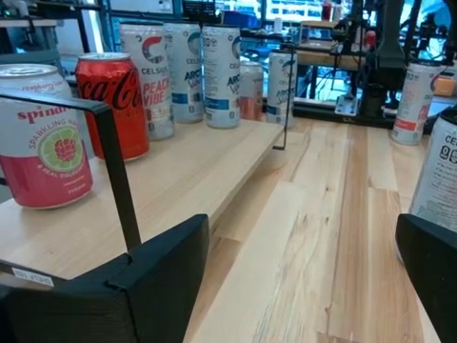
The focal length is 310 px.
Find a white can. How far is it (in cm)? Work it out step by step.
Location: (220, 34)
Edge pixels: (221, 25), (221, 128)
Apparent span = 128 − 25 = 103 px
True span ≈ 15.3 cm
Distance = focal length × true span / apparent span = 310 × 15.3 / 103 = 46.0 cm
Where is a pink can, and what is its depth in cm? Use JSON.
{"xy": [31, 129], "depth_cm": 23.8}
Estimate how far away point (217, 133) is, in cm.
49.2
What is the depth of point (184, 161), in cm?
39.9
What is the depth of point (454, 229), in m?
0.278
